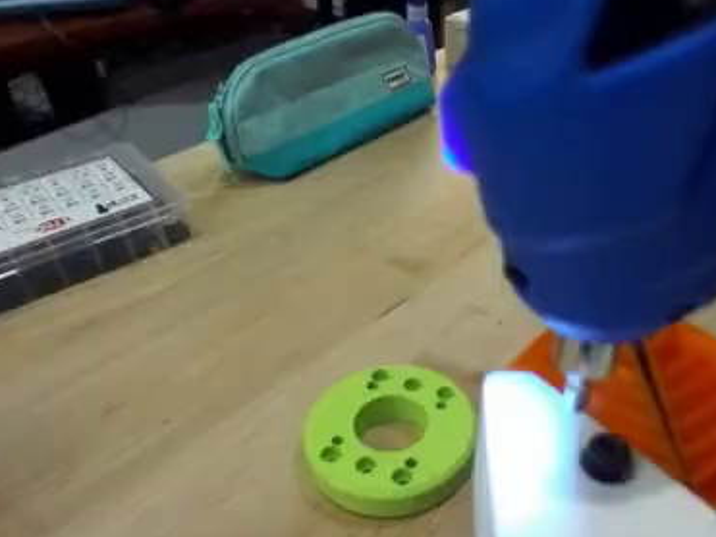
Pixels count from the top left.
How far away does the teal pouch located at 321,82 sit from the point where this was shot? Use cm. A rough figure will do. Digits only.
62

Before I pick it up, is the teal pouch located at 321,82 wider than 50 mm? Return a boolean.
true

